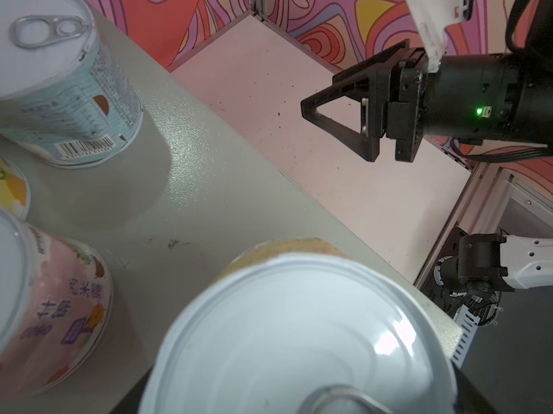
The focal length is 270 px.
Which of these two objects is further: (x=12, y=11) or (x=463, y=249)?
(x=463, y=249)

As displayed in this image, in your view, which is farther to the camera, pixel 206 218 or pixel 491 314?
pixel 491 314

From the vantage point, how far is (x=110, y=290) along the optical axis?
6.24 inches

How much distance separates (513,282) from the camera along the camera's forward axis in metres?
0.36

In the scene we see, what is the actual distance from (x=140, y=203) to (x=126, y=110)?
0.06 m

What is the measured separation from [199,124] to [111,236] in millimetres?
91

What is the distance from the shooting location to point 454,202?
58.1 cm

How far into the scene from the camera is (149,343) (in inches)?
6.06

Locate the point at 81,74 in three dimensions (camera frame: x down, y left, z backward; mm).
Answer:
(-63, 99, -142)

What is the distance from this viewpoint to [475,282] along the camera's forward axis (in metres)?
0.40

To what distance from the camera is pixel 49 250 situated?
0.12 meters

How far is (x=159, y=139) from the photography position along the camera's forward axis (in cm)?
19.6

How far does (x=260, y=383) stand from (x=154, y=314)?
0.12m

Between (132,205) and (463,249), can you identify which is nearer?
(132,205)

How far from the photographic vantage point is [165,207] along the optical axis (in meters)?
0.18

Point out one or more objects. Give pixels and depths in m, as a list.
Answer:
- pink can (66, 311): 0.124 m

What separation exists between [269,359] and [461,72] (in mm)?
212

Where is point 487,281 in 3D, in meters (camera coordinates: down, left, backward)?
(0.105, -0.319, -0.387)
